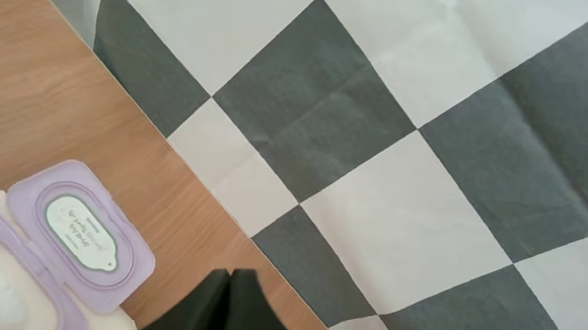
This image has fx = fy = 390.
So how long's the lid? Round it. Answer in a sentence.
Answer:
The object referred to as the lid is roughly 4 in long.
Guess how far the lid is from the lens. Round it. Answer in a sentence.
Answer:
The camera sees the lid at a depth of 11 in.
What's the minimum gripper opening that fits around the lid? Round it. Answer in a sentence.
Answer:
Measured across, the lid comes to 3 in.
